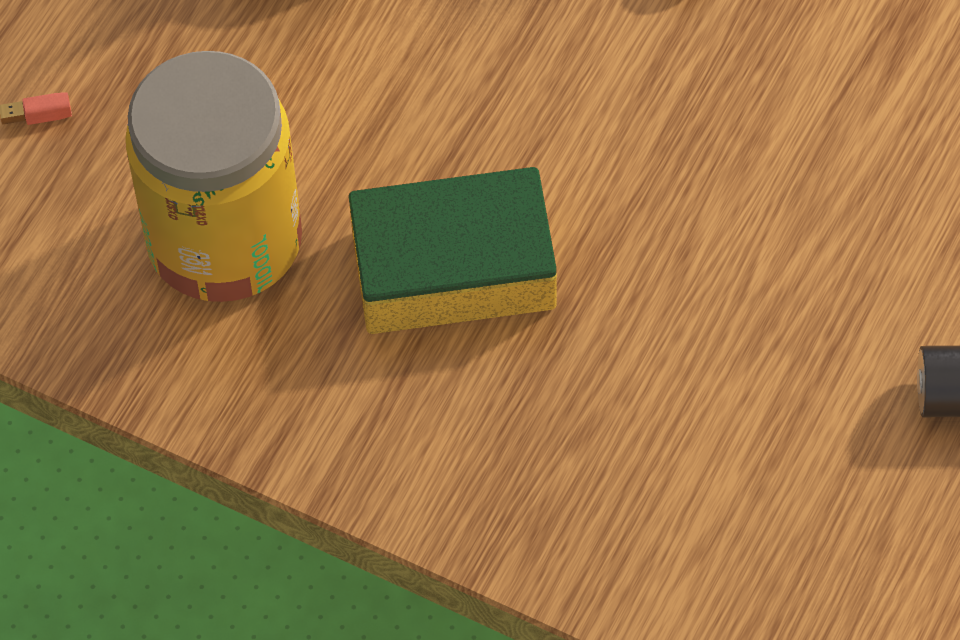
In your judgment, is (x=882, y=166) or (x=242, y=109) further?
(x=882, y=166)

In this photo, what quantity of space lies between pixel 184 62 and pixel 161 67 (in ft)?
0.035

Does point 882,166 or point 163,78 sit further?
point 882,166

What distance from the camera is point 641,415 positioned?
5.270 feet

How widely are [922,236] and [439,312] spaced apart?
235mm

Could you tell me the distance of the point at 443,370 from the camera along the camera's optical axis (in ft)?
5.316

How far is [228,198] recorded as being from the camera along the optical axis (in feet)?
5.117

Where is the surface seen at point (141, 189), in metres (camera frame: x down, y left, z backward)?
(-0.060, 0.154, -1.577)

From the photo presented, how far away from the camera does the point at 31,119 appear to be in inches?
66.44

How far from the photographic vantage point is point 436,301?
161.1 centimetres

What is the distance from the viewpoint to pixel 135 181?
1.580 meters

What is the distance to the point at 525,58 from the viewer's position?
1.707 metres

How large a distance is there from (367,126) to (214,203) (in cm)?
15.1

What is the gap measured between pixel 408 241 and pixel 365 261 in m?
0.023

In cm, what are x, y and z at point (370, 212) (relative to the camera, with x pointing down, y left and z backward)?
(-5.0, 5.1, -162.1)

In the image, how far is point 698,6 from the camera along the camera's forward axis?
172.0cm
